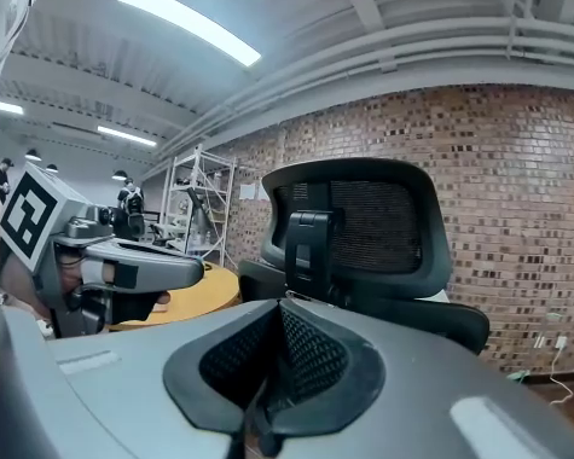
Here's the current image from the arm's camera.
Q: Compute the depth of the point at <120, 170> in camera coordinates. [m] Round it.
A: About 4.0 meters.
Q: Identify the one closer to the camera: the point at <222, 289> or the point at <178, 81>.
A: The point at <222, 289>.
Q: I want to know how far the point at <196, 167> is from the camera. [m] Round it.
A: About 2.1 meters.
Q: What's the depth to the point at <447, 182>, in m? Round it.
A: About 1.1 meters.
